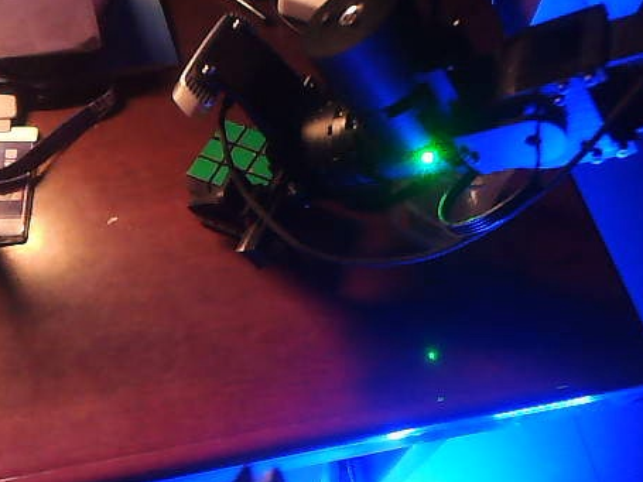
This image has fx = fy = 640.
1. Find the distance between the spot at pixel (204, 477) and the camera. A rough figure will do. Tell me briefly.
Close to 427mm.
2. i need the depth for the spot at pixel (222, 396)
A rough figure will do. Tell me briefly.
436mm, roughly.
3. Please determine whether the spot at pixel (533, 239) is closer to the camera than the spot at pixel (308, 424).
no
